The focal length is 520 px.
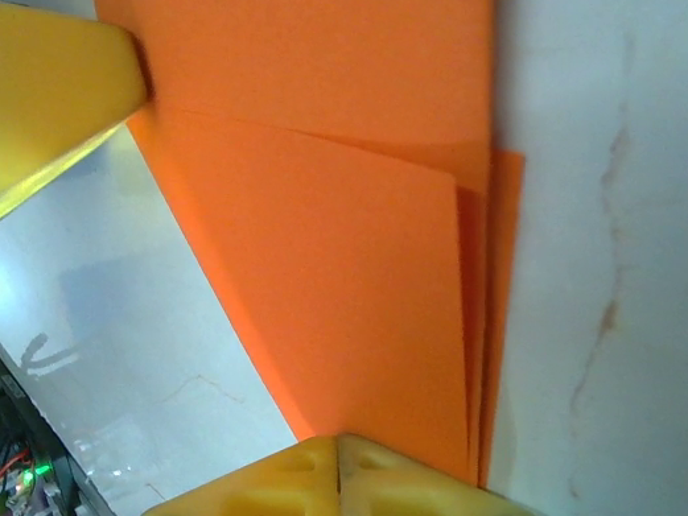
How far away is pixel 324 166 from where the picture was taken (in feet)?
0.238

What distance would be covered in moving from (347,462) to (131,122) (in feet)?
0.275

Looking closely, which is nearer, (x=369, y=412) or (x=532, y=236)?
(x=532, y=236)

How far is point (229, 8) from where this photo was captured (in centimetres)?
7.7

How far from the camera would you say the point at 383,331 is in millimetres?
74

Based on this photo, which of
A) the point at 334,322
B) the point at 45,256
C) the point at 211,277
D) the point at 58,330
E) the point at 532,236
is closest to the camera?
the point at 532,236

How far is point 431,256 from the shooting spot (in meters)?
0.063

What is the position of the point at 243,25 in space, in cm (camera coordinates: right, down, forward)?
(-1.4, -3.3, 7.5)

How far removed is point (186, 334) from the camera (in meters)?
0.128

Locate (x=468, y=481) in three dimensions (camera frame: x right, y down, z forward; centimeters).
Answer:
(1.8, 3.2, 7.2)

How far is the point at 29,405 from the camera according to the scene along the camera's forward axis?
37.3cm

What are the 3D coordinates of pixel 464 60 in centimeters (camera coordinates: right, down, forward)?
(1.2, -2.0, 5.4)

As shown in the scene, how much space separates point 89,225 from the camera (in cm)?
15.7

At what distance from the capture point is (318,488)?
0.070 m

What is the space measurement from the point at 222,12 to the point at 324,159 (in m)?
0.028

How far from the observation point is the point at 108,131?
9.8cm

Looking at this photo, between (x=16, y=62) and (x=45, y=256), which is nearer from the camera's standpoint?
(x=16, y=62)

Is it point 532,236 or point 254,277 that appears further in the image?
point 254,277

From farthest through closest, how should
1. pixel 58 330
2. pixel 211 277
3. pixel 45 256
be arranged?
pixel 58 330
pixel 45 256
pixel 211 277

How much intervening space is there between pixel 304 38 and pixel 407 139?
0.066 feet

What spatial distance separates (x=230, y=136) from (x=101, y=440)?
21.0 centimetres

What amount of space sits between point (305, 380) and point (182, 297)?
46mm

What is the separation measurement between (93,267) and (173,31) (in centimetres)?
10.4
